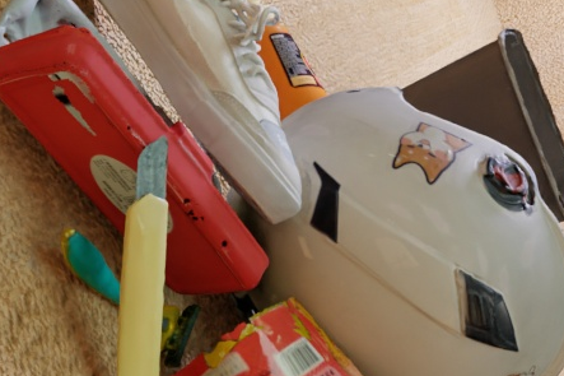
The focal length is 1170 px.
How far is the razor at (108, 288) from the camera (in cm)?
68.5
